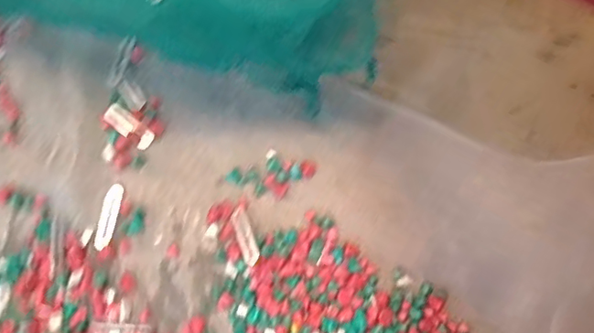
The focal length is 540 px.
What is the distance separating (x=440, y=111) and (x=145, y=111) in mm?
315

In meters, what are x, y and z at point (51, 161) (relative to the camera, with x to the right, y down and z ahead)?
(-0.249, -0.005, 0.547)

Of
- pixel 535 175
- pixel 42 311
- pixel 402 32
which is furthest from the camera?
pixel 402 32

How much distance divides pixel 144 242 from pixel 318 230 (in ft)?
0.569

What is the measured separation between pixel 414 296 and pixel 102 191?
323 millimetres

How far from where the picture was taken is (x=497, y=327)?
506 mm

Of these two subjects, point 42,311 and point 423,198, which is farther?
point 423,198

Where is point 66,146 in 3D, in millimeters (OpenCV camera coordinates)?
(-235, -20, 549)

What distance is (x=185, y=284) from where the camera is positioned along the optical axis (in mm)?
521

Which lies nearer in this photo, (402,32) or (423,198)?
(423,198)

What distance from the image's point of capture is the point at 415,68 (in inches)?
23.46

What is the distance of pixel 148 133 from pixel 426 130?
0.946 ft

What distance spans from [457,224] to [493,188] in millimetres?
52

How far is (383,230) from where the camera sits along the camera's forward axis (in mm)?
536

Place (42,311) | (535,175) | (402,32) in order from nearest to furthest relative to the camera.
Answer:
(42,311)
(535,175)
(402,32)

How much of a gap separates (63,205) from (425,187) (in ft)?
1.187

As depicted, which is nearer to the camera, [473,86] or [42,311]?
[42,311]

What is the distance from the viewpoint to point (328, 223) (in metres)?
0.536

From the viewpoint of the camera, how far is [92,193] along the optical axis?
54.0 centimetres

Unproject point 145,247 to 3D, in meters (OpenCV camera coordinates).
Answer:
(-0.149, 0.080, 0.533)

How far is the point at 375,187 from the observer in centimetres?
54.4

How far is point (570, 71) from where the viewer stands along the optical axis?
57.8 cm

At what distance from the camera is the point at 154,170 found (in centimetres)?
55.8
